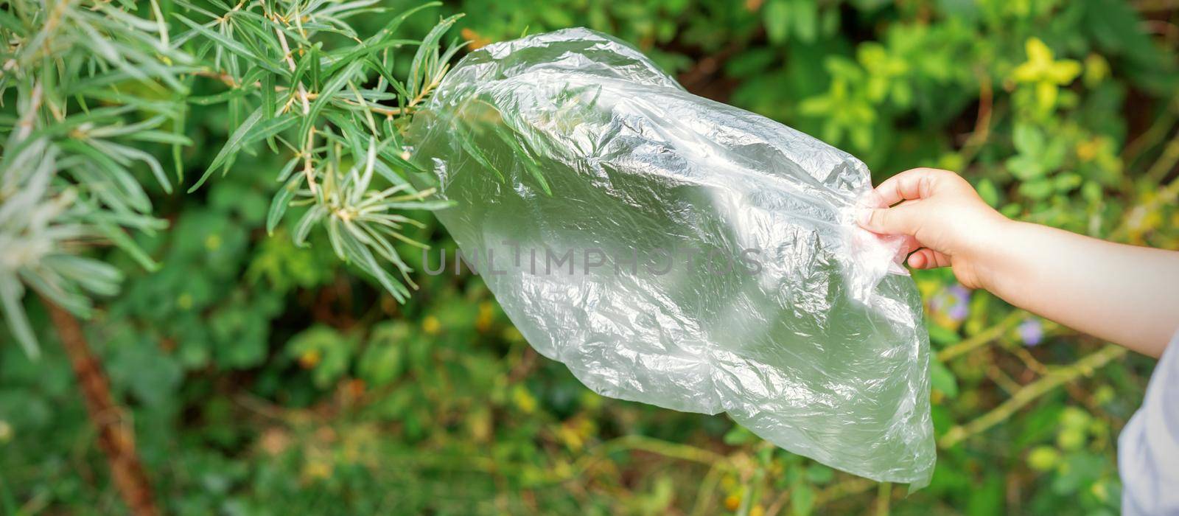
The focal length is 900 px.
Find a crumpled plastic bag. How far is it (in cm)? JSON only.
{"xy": [721, 230], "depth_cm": 54.5}
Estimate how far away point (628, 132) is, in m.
0.536
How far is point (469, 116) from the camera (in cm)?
53.7
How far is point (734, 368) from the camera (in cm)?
55.0
